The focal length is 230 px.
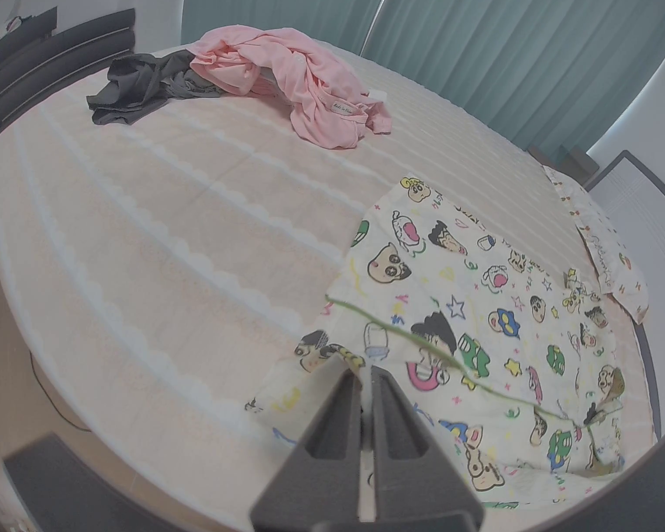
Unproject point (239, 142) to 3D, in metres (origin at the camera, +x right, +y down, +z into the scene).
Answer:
(-0.130, -0.164, 0.275)

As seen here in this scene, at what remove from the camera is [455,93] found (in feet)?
3.339

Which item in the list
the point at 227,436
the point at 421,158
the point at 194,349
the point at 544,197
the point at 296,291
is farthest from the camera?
the point at 544,197

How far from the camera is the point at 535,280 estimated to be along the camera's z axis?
10.94 inches

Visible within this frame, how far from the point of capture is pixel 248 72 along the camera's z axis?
29.9 centimetres

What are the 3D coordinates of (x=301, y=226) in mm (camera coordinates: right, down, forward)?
(-31, -39, 226)

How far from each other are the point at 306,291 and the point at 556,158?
1901 millimetres

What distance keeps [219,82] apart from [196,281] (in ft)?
1.217

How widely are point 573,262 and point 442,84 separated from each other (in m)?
1.266

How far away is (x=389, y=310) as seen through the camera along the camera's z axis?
18.4cm

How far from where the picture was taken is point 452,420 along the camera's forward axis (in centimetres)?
14.9

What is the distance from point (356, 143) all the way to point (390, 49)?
129.0 cm

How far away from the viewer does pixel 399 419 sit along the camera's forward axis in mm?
62

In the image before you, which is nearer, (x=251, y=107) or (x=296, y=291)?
(x=296, y=291)

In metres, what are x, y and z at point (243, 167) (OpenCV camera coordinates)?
(-0.109, -0.116, 0.252)

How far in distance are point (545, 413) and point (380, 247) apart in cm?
27.9

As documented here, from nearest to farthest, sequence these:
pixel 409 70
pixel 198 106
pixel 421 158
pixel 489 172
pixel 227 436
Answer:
pixel 227 436 → pixel 198 106 → pixel 421 158 → pixel 489 172 → pixel 409 70

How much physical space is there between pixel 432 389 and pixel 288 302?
135 mm

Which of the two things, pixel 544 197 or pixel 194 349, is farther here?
pixel 544 197

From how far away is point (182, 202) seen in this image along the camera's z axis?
20.5 cm

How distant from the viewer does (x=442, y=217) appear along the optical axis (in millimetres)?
285

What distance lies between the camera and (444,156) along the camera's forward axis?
42.2cm
